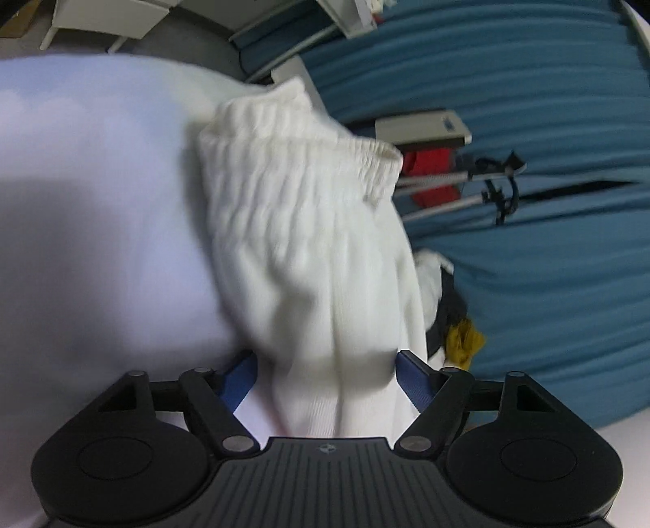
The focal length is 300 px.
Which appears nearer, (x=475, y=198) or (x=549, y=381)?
(x=475, y=198)

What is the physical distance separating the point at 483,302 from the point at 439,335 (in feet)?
1.57

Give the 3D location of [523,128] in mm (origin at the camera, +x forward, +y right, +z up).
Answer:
(1121, 962, 768)

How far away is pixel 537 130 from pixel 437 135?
713 millimetres

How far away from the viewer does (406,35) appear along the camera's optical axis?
1107 mm

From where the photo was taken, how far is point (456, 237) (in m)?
1.44

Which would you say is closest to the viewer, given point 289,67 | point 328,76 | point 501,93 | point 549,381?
point 289,67

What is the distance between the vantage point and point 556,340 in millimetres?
1432

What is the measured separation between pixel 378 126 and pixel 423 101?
0.37m

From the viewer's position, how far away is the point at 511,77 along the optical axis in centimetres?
103.1

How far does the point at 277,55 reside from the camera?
50.19 inches

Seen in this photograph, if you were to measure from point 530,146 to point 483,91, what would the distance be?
1.176 feet

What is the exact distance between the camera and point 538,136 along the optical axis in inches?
43.44

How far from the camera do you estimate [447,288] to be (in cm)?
140.0

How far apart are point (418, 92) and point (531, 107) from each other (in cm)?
59.6

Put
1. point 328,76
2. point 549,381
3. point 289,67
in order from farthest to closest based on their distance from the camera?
point 549,381 > point 328,76 > point 289,67

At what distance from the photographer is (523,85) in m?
1.02

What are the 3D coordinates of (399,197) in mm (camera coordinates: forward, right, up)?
(1378, 343, 417)

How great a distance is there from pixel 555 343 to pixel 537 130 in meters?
1.22

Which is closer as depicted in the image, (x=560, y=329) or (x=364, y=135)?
(x=364, y=135)

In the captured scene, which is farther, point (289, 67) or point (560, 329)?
point (560, 329)

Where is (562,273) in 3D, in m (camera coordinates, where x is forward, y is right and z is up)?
(1.297, 1.282, 0.063)

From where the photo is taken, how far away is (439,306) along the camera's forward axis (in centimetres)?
131.6
